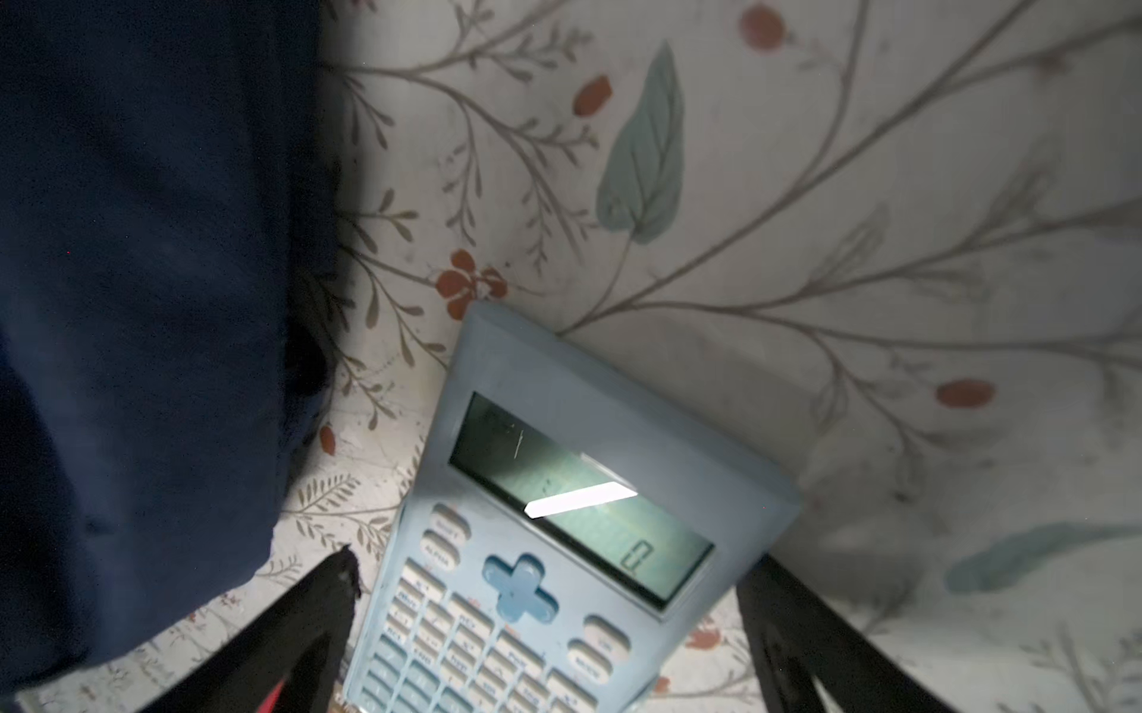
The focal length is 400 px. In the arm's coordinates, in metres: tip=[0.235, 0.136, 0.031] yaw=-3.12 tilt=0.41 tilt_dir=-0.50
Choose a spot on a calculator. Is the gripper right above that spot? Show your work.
Calculator: at (525, 630)
Spot straight below the gripper: (552, 563)
Offset right in the image: about -0.007 m
Offset up in the image: about -0.023 m
Image right, in the arm's axes = (cos(yaw), sin(yaw)) = (cos(-3.12), sin(-3.12)) = (-1.000, -0.022)
Image up, in the arm's axes = (-sin(yaw), cos(yaw)) = (0.022, -1.000)
Move = offset right * image right + offset up * image up = -0.007 * (-1.000, -0.022) + (-0.023) * (0.022, -1.000) = (0.006, 0.023) m
Target = tip + move = (0.235, 0.136) + (0.006, 0.023) = (0.241, 0.159) m
Distance to move = sqrt(0.006^2 + 0.023^2) = 0.024 m
Lined up (within 0.02 m)? 0.024 >= 0.02, so no
